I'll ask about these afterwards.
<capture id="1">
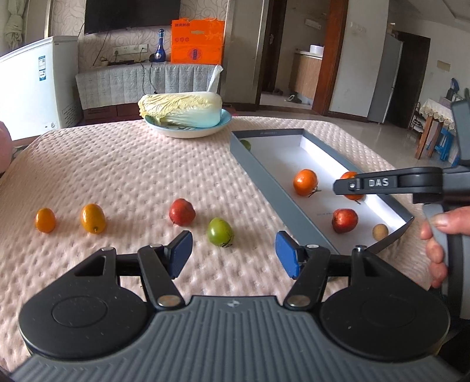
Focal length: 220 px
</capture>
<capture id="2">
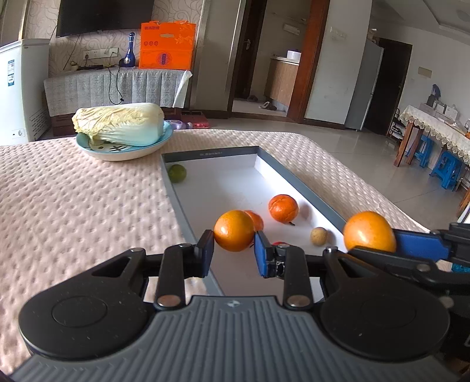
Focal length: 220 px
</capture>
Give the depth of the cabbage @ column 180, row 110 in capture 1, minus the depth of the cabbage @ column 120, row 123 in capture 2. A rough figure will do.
10 cm

